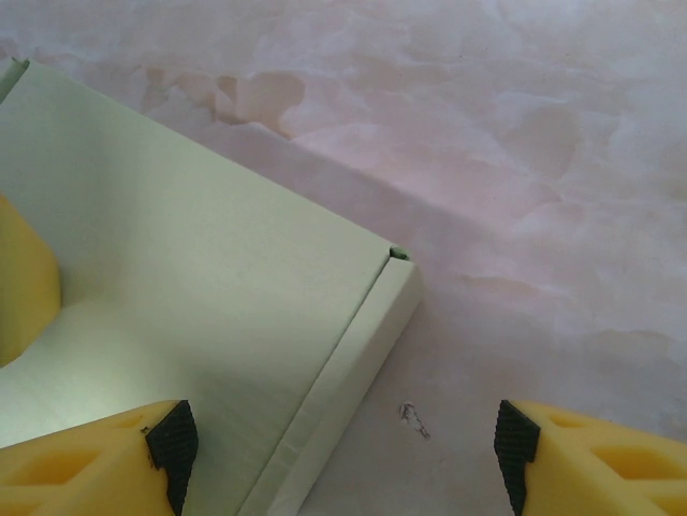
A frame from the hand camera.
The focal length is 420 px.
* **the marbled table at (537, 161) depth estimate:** 5.3 inches.
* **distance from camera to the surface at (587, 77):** 5.5 inches.
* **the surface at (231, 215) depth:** 4.1 inches.
